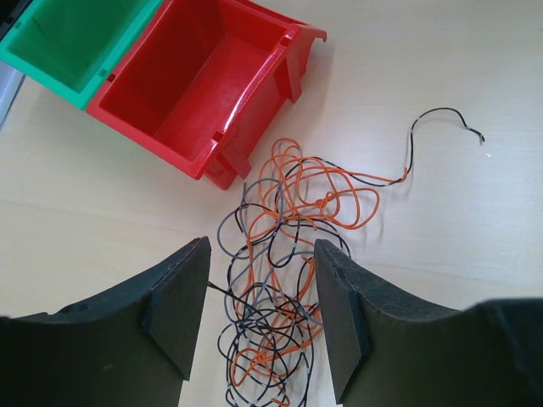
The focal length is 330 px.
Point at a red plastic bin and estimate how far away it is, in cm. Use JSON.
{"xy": [206, 78], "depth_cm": 35.5}
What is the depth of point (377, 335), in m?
0.063
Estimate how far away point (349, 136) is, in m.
0.292
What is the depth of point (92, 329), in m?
0.056
